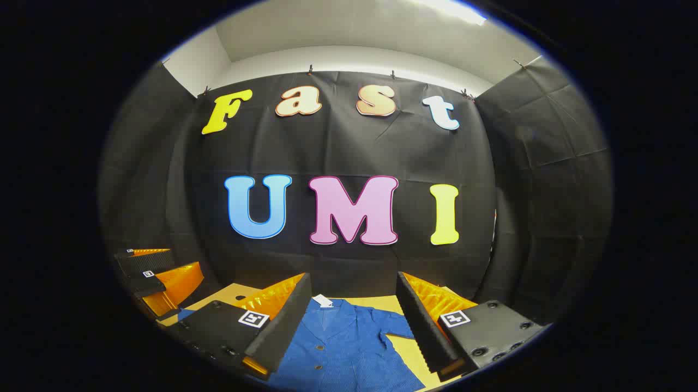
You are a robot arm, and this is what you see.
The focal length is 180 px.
Input: From where this photo was taken, how far away is the surface at (377, 289)? A rough figure will do. Don't use digits.
Output: six hundred ninety-seven millimetres
Input: is the camera less than 2000 millimetres away from the surface at (286, 233)
Output: yes
Input: What is the distance between the camera and the surface at (448, 245)? A rough figure will do. Don't use digits.
Output: seven hundred nine millimetres
